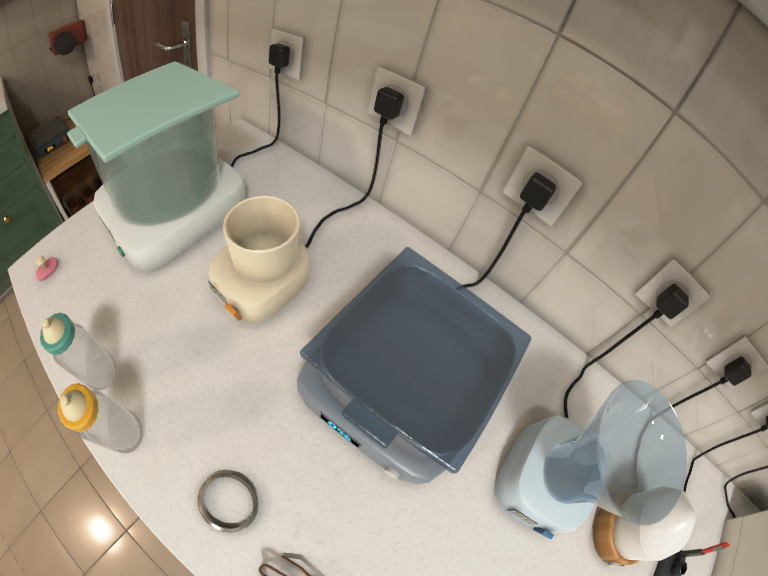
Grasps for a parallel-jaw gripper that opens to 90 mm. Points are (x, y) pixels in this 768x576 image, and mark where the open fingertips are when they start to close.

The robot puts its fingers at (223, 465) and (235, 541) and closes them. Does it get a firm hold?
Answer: Yes

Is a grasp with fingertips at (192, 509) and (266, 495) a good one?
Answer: Yes

